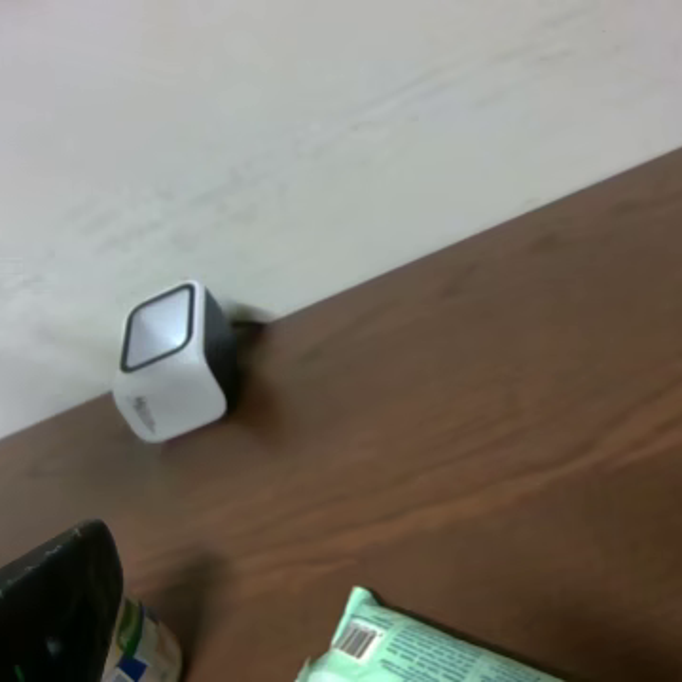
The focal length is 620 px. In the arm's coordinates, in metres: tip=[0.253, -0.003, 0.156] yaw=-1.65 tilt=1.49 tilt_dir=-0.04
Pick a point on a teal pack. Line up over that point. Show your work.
Teal pack: at (387, 650)
Going straight down, the gripper lands: below the image
Gap right in the image ≈ -0.072 m
Gap up in the image ≈ 0.089 m
Image right, in the arm's axes = (cos(yaw), sin(yaw)) = (cos(-1.65), sin(-1.65)) = (-0.079, -0.997)
Image up, in the arm's axes = (-sin(yaw), cos(yaw)) = (0.997, -0.079)
Move = gap right × image right + gap up × image up = -0.072 × (-0.079, -0.997) + 0.089 × (0.997, -0.079) = (0.094, 0.065) m
Goal = tip + move = (0.253, -0.003) + (0.094, 0.065) = (0.347, 0.062) m
Length of the move = √(0.094² + 0.065²) = 0.114 m
Lined up to begin with (within 0.02 m)? 0.114 ≥ 0.02, so no
